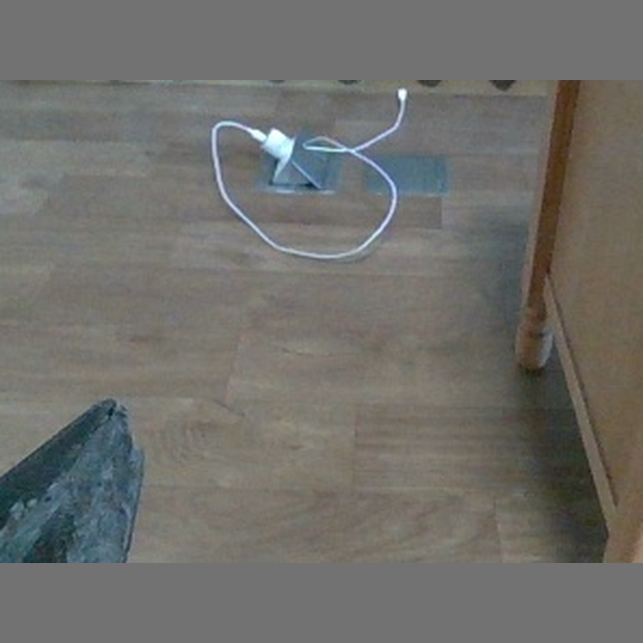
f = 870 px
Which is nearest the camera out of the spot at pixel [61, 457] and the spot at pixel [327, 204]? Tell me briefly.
The spot at pixel [61, 457].
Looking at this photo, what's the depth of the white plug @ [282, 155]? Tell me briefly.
Estimated at 127.2 centimeters.
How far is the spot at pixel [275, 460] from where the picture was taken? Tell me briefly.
It's 83.1 centimeters away.
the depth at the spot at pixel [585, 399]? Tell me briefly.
65.8 centimeters from the camera.
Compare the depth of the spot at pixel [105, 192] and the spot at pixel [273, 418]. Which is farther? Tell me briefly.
The spot at pixel [105, 192] is the more distant one.
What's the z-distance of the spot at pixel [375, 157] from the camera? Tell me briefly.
Roughly 130.6 centimeters from the viewpoint.
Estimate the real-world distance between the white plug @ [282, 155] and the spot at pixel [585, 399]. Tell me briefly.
Approximately 73.4 centimeters.
